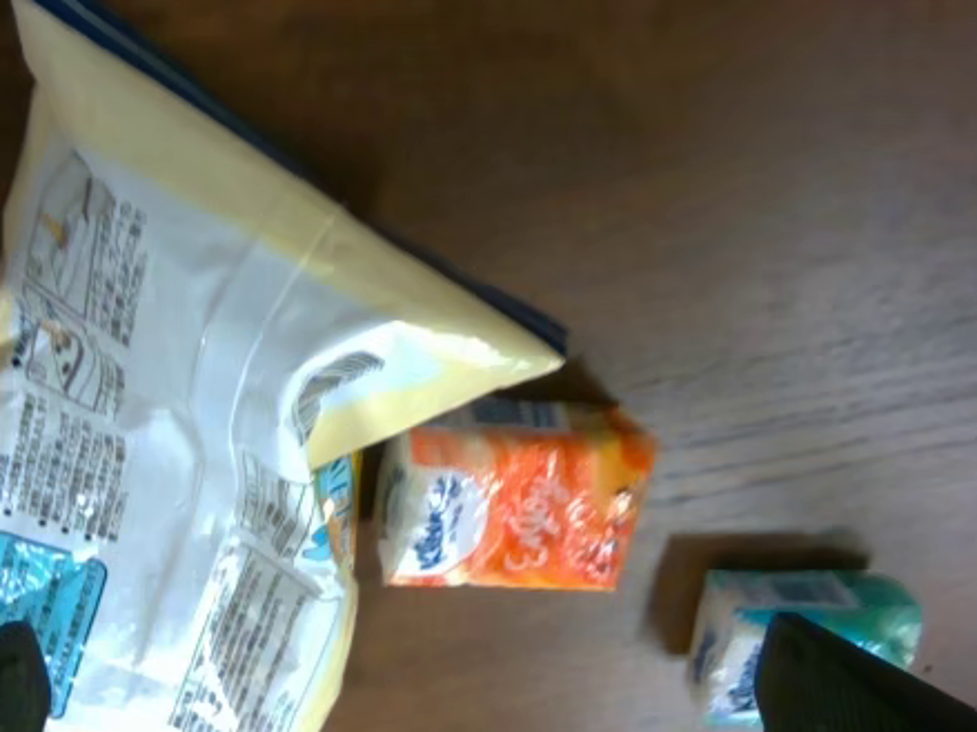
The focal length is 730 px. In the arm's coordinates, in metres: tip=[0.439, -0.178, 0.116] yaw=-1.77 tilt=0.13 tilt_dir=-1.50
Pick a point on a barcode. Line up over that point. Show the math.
Barcode: at (352, 366)
Where the gripper would land: (361, 409)
Gap right in the picture ≈ -0.003 m
Gap up in the picture ≈ 0.014 m
Picture right, in the arm's axes = (cos(yaw), sin(yaw)) = (cos(-1.77), sin(-1.77)) = (-0.198, -0.980)
Picture up, in the arm's axes = (-sin(yaw), cos(yaw)) = (0.980, -0.198)
Move = gap right * picture right + gap up * picture up = -0.003 * (-0.198, -0.980) + 0.014 * (0.980, -0.198) = (0.014, 0.000) m
Goal = tip + move = (0.439, -0.178) + (0.014, 0.000) = (0.453, -0.178) m
Length of the move = sqrt(0.014^2 + 0.000^2) = 0.014 m
Lined up before moving (within 0.02 m)? 0.014 < 0.02, so yes
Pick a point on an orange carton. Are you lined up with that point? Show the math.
Orange carton: at (517, 477)
Where the gripper would land: (361, 409)
Gap right in the picture ≈ 0.043 m
Gap up in the picture ≈ -0.031 m
Picture right, in the arm's axes = (cos(yaw), sin(yaw)) = (cos(-1.77), sin(-1.77)) = (-0.198, -0.980)
Picture up, in the arm's axes = (-sin(yaw), cos(yaw)) = (0.980, -0.198)
Move = gap right * picture right + gap up * picture up = 0.043 * (-0.198, -0.980) + (-0.031) * (0.980, -0.198) = (-0.039, -0.036) m
Goal = tip + move = (0.439, -0.178) + (-0.039, -0.036) = (0.400, -0.214) m
Length of the move = sqrt((-0.039)^2 + (-0.036)^2) = 0.053 m
Lined up (within 0.02 m)? 0.053 >= 0.02, so no
